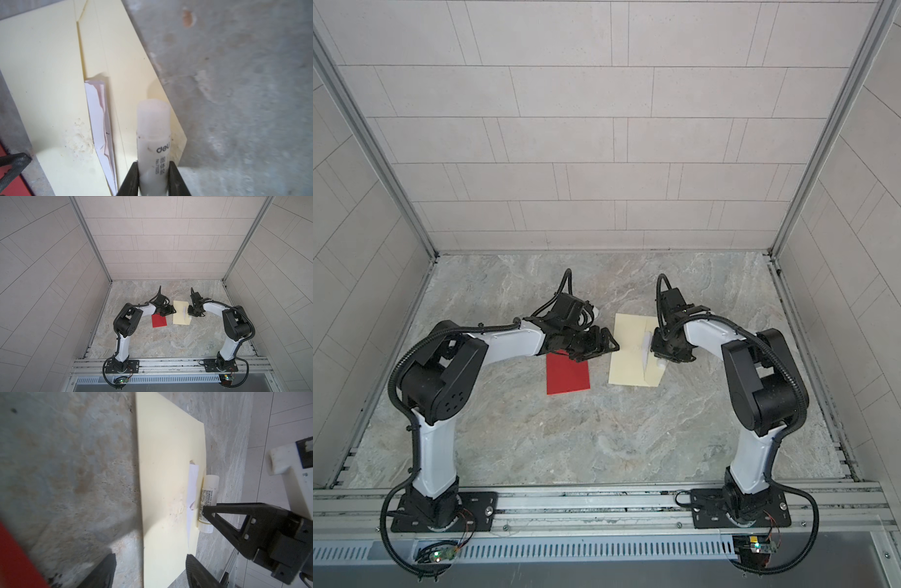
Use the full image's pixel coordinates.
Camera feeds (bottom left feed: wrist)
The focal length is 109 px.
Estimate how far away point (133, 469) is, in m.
0.10
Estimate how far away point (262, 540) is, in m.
0.13
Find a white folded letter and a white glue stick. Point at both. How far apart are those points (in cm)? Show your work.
White folded letter: pixel (192, 487), depth ≈ 17.1 cm
White glue stick: pixel (209, 500), depth ≈ 18.7 cm
Difference in the image plane ≈ 4.1 cm
Depth difference = 18.7 − 17.1 = 1.6 cm
Straight-line distance = √(difference in the image plane² + depth difference²) = √(4.1² + 1.6²) = 4.4 cm
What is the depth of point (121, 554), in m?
0.10
